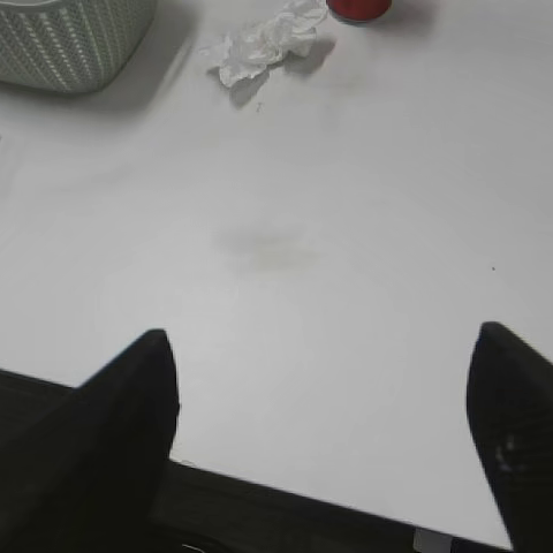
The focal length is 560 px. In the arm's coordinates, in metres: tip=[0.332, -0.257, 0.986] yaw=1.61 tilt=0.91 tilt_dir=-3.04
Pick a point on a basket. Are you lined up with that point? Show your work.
Basket: at (54, 39)
Where the gripper would land if lowered straight down: (349, 478)
Gap right in the picture ≈ -0.171 m
Gap up in the picture ≈ 0.247 m
Picture right, in the arm's axes = (cos(yaw), sin(yaw)) = (cos(1.61), sin(1.61)) = (-0.039, 0.999)
Picture up, in the arm's axes = (-sin(yaw), cos(yaw)) = (-0.999, -0.039)
Move = gap right × picture right + gap up × picture up = -0.171 × (-0.039, 0.999) + 0.247 × (-0.999, -0.039) = (-0.240, -0.180) m
New position = tip + move = (0.332, -0.257) + (-0.240, -0.180) = (0.092, -0.437) m
Length of the move = √((-0.240)² + (-0.180)²) = 0.300 m
Lined up (within 0.02 m)? 0.300 ≥ 0.02, so no
